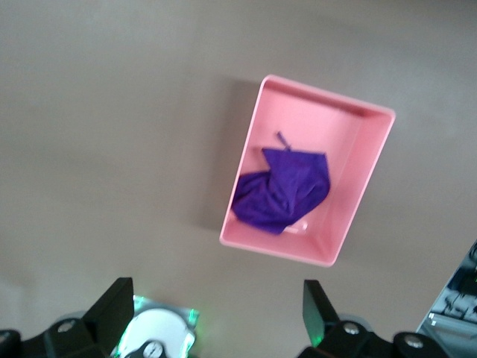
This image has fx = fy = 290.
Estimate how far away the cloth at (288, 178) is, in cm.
62.9
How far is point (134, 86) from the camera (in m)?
0.565
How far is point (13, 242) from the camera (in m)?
0.669
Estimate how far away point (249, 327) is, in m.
0.760
